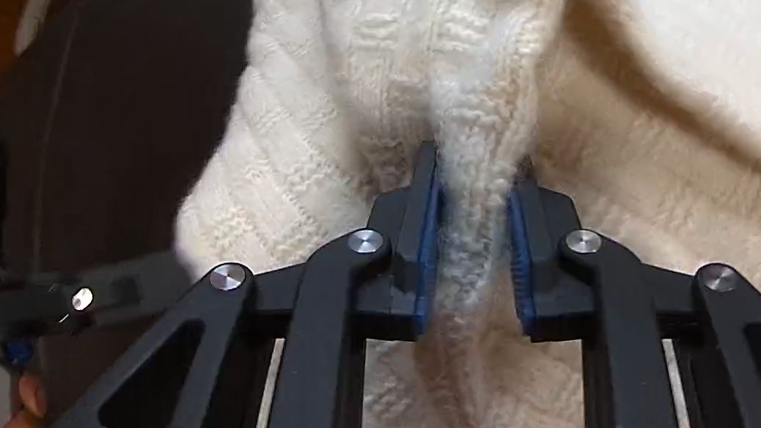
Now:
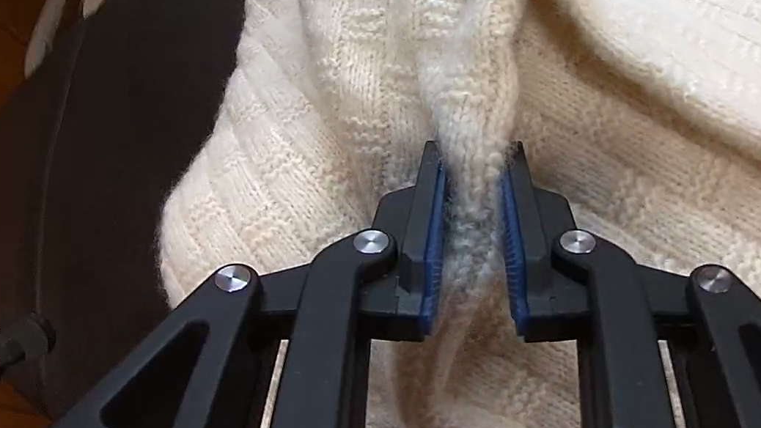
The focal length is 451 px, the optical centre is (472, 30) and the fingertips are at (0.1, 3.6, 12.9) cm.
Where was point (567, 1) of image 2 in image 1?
[626, 34]
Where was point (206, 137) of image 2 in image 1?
[219, 140]
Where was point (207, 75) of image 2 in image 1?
[215, 69]
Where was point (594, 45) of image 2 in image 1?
[653, 77]
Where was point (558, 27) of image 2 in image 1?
[610, 58]
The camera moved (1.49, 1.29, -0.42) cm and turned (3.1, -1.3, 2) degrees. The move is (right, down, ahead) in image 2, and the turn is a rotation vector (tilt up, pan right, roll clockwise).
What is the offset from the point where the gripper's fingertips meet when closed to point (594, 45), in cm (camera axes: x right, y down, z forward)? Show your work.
Same point in image 1: (653, 77)
Lens distortion: too large to triangulate
Depth ≈ 13.5 cm
Right of the camera = (x - centre x) × depth / focal length = (594 - 472) × 13.5 / 451 = 3.7 cm
Down from the camera = (y - centre y) × depth / focal length = (45 - 30) × 13.5 / 451 = 0.4 cm
From the fingertips = (right, down, depth) - fingertips = (3.7, 0.4, 13.5) - (0.1, 3.6, 12.9) = (3.6, -3.2, 0.6) cm
Between the fingers? no
